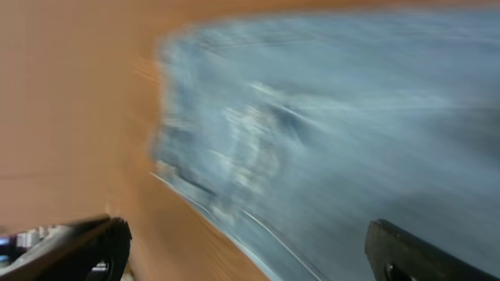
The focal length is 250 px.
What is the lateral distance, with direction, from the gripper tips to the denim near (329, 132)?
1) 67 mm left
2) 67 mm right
2)

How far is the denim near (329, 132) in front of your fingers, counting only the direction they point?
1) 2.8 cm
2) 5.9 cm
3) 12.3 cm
3)

